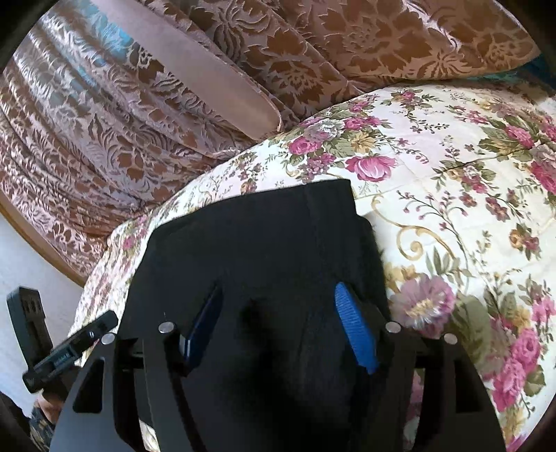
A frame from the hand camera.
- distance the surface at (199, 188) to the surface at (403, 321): 45.6 cm
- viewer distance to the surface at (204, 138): 43.5 cm
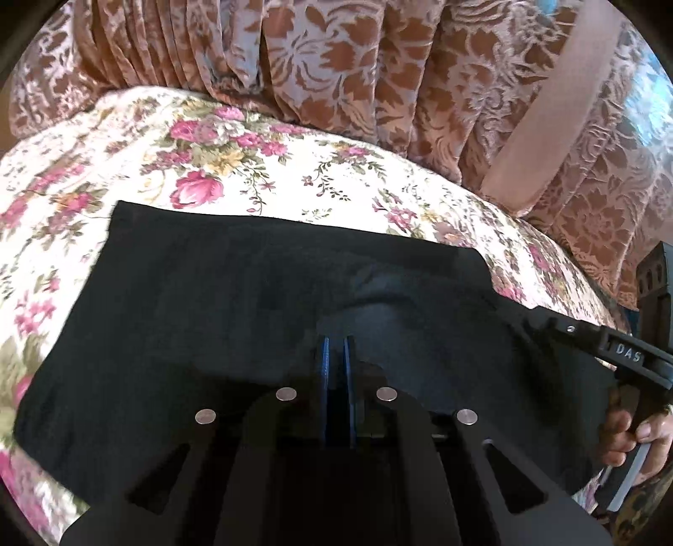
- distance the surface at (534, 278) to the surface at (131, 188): 55.0 cm
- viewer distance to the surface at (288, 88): 30.3 cm
